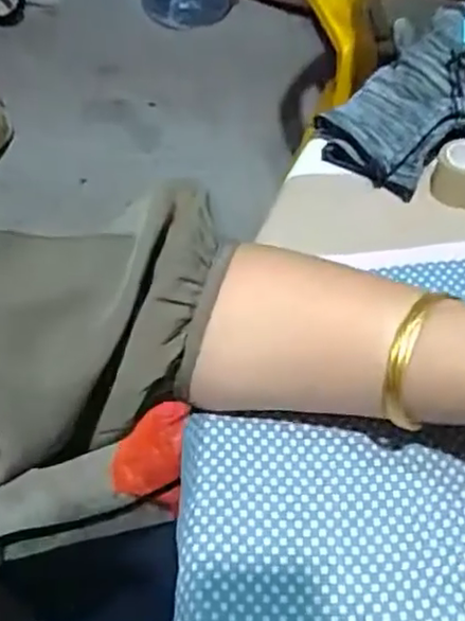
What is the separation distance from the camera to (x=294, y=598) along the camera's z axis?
0.888 feet

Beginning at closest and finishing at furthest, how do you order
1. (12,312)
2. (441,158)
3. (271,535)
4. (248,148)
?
(12,312) → (271,535) → (441,158) → (248,148)

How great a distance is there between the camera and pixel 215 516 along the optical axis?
292 millimetres

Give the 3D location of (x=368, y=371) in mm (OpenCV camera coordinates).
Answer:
(54, 24, 270)

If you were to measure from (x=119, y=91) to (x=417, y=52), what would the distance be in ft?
5.248

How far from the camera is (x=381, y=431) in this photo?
12.55 inches

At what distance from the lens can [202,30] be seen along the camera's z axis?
2203 mm

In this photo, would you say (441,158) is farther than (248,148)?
No

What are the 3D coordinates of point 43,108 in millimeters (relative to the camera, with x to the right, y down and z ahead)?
(-562, -601, 2008)

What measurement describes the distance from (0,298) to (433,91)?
31.8 cm

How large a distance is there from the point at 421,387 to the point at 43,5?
2412 millimetres

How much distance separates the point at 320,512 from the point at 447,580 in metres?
0.057

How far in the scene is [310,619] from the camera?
0.870ft

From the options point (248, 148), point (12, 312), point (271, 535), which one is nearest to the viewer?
point (12, 312)

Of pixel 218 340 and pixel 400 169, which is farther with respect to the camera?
pixel 400 169

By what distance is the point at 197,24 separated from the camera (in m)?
2.239

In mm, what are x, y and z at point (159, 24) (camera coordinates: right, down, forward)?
(-242, -944, 2245)

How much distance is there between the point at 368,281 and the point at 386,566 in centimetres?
11.9

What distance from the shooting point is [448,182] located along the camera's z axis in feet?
1.361

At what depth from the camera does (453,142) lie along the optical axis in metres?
0.419

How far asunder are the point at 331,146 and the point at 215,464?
0.762ft

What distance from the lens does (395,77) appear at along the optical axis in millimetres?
464

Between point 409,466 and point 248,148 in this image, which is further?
point 248,148
